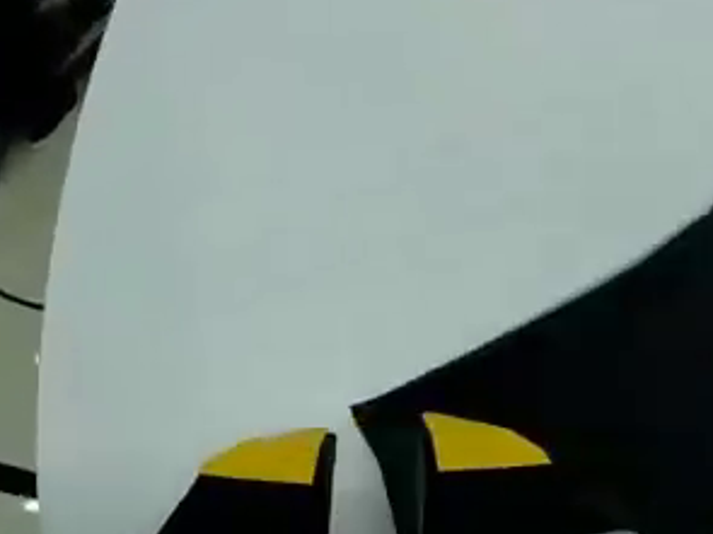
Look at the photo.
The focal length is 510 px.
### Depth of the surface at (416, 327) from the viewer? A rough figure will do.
20 cm

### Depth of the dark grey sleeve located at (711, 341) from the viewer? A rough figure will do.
16 cm

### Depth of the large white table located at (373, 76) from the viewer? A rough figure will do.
27 cm

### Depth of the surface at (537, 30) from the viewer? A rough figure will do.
25 cm

